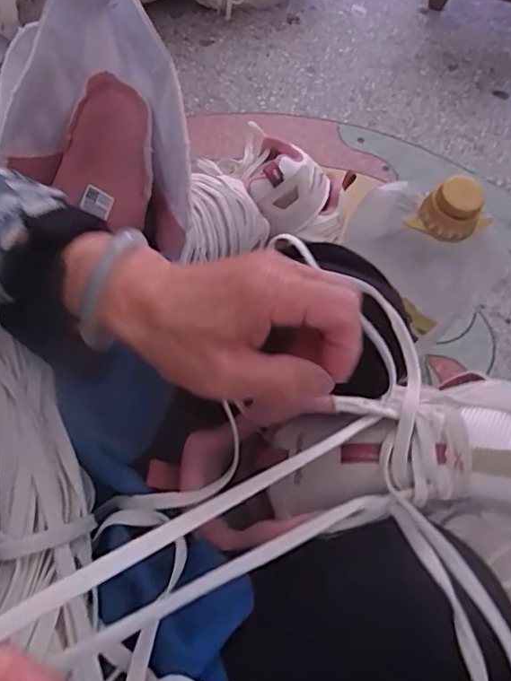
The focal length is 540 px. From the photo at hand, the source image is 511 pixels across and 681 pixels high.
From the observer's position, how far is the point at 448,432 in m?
0.324

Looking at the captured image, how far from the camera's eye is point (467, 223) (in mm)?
494

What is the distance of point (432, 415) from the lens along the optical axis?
0.327 metres

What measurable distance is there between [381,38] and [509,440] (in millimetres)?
980

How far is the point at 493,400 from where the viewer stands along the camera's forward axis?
33.8 cm

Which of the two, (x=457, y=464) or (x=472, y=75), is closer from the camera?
(x=457, y=464)

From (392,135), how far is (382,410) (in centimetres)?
74.2

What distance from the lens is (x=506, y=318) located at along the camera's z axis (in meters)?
0.821

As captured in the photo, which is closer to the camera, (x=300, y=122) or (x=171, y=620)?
(x=171, y=620)

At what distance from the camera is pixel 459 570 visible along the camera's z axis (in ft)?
1.029

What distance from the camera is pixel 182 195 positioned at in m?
0.360

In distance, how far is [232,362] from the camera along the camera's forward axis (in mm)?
253

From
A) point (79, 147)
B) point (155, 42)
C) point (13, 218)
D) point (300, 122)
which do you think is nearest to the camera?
point (13, 218)

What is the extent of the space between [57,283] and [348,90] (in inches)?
33.91

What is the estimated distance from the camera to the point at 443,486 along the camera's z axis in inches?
12.78

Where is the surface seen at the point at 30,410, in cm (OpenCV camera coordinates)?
(-13.1, 3.7, 32.0)

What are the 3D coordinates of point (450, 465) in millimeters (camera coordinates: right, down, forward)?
(108, 66, 323)

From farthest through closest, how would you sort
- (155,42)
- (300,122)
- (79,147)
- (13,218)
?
(300,122) > (79,147) > (155,42) > (13,218)

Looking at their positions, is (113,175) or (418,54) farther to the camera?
(418,54)

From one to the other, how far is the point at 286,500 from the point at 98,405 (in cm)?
13.0

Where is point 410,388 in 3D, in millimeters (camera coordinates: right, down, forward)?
(93, 26, 339)

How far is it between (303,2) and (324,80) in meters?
0.228

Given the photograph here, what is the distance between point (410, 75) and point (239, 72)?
0.341 meters
